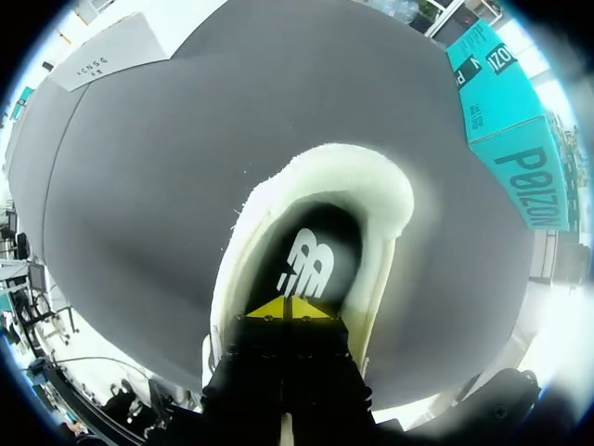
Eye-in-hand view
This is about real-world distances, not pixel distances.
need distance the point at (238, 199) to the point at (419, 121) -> 8.8 in
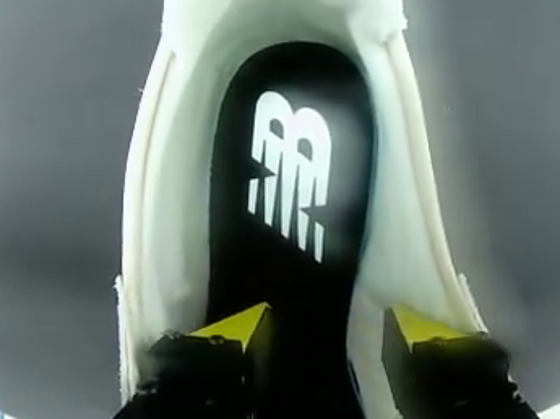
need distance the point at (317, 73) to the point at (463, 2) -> 4.8 in
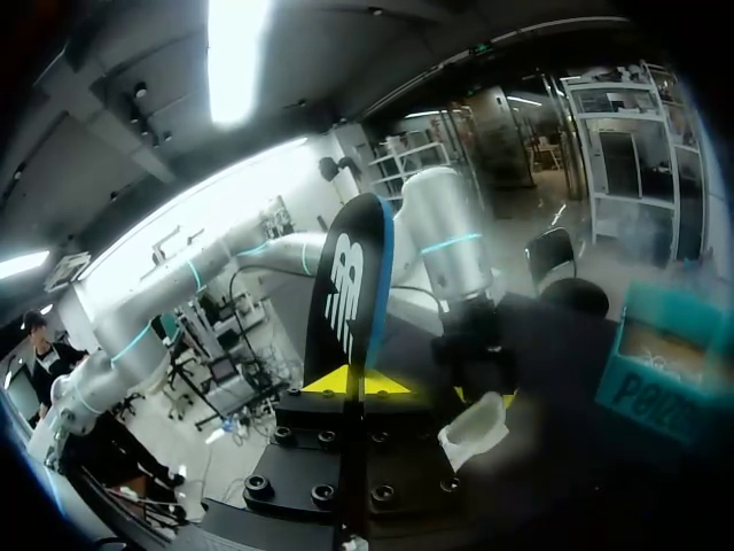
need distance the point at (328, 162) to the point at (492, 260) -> 142.7 in
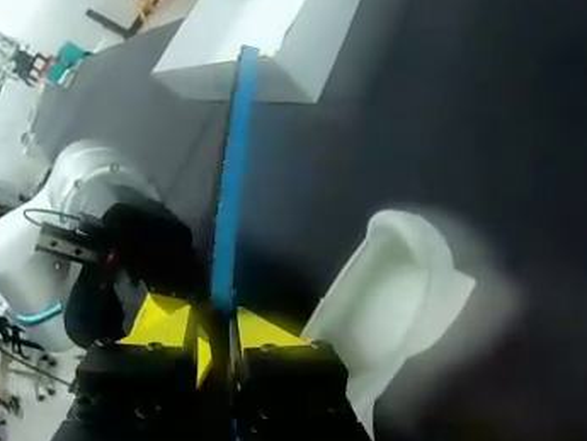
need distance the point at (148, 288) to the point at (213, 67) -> 16.7 in
